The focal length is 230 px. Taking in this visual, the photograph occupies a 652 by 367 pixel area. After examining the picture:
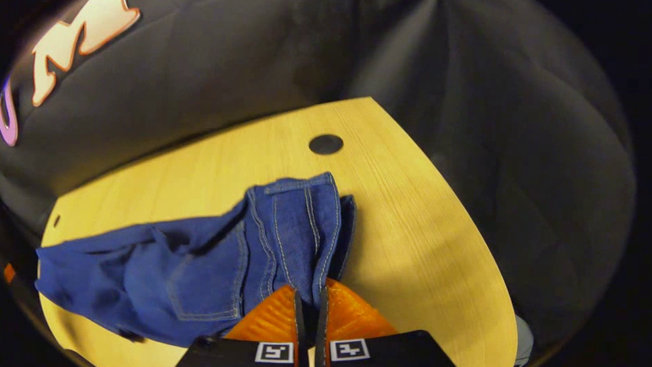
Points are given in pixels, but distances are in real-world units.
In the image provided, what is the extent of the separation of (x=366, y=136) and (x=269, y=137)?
147 mm

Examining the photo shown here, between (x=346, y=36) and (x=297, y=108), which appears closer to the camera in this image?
(x=346, y=36)

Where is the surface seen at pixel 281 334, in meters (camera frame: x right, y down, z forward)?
(-0.018, 0.075, 0.073)

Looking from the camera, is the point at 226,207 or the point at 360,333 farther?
the point at 226,207

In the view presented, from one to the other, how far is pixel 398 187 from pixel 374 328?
0.192 metres

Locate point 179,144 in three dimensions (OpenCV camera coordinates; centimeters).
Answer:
(-28.2, -9.0, 35.1)

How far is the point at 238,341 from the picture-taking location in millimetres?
59

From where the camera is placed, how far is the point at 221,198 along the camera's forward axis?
25.3 centimetres

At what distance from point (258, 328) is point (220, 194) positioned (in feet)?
0.720

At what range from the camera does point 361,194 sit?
0.794 ft

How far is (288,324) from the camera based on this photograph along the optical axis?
0.270 feet

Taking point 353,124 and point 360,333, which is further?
point 353,124

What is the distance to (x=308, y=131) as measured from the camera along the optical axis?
1.078ft

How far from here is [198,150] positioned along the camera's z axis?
327mm

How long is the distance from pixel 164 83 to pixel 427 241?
428mm

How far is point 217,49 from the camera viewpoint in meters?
0.228

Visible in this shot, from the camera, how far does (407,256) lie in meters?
0.191

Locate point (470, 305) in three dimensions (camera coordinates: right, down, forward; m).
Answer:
(0.143, 0.130, 0.145)

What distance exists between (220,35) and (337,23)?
0.177 metres

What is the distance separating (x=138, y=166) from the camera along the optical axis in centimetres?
32.4

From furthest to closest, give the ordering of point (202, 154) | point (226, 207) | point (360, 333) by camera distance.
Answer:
point (202, 154) → point (226, 207) → point (360, 333)

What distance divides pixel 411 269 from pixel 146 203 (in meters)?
0.376

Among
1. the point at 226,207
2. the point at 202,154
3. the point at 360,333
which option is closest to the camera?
the point at 360,333
